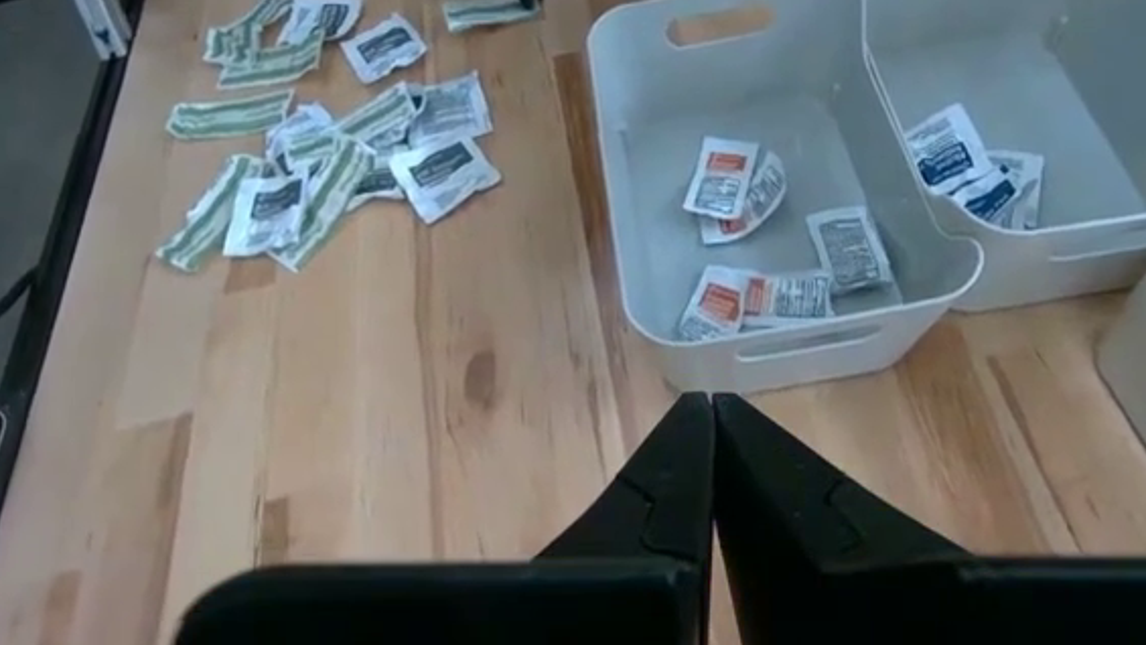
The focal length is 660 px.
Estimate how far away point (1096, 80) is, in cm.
35.6
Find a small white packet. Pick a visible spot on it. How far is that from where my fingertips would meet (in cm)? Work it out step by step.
Where the fingertips would meet: at (719, 414), depth ≈ 10.9 cm
Small white packet: at (721, 232), depth ≈ 35.2 cm
Forward = object depth - fingertip depth = 35.2 - 10.9 = 24.3 cm
Right of the fingertips ≈ 2.5 cm
Down from the fingertips ≈ -5.6 cm
Total distance = sqrt(forward^2 + right^2 + down^2) = sqrt(24.3^2 + 2.5^2 + (-5.6)^2) = 25.1 cm
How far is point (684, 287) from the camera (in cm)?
34.1
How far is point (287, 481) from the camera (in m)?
0.316
